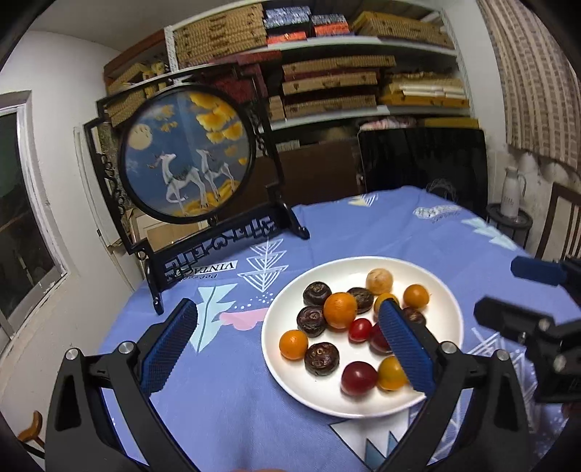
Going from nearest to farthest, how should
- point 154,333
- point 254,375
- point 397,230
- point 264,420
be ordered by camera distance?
point 154,333, point 264,420, point 254,375, point 397,230

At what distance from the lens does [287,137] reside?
1185 millimetres

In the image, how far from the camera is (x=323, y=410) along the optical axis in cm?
15.7

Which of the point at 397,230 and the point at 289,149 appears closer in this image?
the point at 397,230

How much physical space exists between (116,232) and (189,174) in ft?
3.859

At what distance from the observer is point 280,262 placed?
18.42 inches

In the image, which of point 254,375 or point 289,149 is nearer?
point 254,375

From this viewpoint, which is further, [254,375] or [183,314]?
[254,375]

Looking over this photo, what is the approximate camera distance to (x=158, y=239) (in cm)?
126.3

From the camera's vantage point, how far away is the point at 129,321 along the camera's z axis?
36.2 cm

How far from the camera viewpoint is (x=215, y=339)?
0.306 m

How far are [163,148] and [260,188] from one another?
859 mm

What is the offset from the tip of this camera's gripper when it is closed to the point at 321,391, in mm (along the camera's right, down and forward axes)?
(37, 130, 68)

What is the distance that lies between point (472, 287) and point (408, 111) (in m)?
1.234

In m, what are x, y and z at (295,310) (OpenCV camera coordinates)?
(0.012, 0.104, 0.311)

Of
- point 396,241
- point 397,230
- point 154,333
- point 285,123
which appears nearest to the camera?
point 154,333

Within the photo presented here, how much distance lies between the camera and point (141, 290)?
1.521ft

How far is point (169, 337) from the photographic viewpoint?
7.8cm

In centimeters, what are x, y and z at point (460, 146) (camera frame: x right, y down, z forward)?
(109.4, -58.5, 100.5)

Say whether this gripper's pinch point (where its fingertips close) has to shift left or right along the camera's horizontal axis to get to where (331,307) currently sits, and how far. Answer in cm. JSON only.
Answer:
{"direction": "right", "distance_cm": 5.3}

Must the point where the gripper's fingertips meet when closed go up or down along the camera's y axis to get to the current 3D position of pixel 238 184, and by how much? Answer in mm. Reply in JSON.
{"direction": "up", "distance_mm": 156}

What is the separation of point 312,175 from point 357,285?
0.955m

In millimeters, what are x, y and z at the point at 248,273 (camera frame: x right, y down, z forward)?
(-80, 72, 451)

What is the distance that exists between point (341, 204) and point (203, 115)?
1.515 feet

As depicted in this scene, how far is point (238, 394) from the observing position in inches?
8.59

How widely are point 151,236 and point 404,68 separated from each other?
2092 millimetres

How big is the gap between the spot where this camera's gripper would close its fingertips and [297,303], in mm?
199
